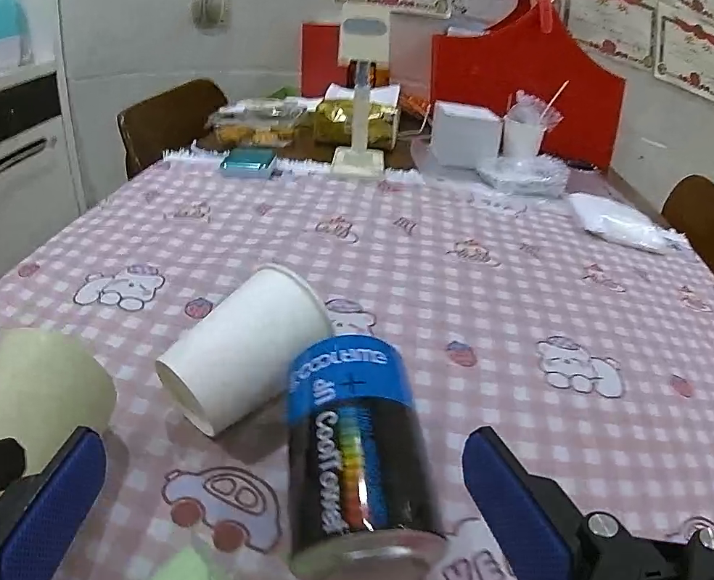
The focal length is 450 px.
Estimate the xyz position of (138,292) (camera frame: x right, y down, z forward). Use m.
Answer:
(-0.178, 0.001, 0.338)

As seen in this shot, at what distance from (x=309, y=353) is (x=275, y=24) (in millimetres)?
1009

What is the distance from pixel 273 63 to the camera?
3.305 feet

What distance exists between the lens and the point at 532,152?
26.43 inches

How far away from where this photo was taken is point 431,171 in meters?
0.61

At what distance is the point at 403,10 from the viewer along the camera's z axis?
2.949 feet

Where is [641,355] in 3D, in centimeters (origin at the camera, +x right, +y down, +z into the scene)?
(25.5, 5.3, 33.7)

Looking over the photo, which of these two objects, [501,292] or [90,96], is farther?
[90,96]

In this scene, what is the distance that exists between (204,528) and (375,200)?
41.9 centimetres

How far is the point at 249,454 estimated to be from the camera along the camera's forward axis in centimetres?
23.0

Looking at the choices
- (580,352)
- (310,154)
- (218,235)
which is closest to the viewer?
(580,352)

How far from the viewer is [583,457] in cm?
24.7

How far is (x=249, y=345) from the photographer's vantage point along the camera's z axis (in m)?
0.23

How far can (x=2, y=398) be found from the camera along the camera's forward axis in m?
0.15

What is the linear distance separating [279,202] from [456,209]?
210 millimetres

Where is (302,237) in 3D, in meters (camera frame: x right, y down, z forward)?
(-0.052, -0.051, 0.437)

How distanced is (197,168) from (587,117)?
75.1 cm

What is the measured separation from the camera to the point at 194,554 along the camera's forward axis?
12.9 cm

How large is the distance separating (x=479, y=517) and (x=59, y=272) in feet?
1.29

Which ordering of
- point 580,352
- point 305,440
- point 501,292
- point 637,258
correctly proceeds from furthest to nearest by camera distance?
point 637,258 > point 501,292 > point 580,352 > point 305,440

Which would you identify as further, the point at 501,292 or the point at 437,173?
the point at 437,173

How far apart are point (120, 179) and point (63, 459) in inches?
54.64

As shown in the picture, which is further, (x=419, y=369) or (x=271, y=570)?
(x=419, y=369)
